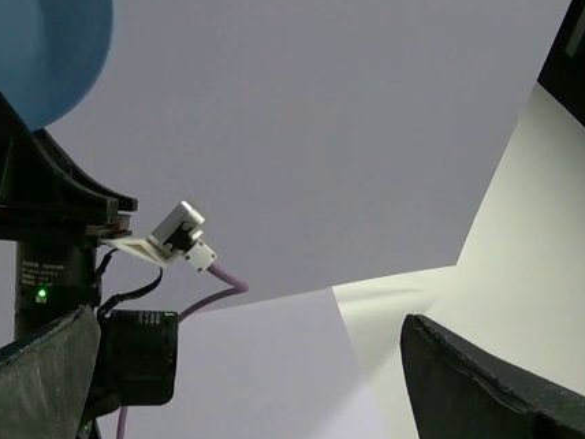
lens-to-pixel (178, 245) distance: 38.5 centimetres
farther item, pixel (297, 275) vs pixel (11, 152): pixel (297, 275)
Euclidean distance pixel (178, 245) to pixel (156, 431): 77.1 centimetres
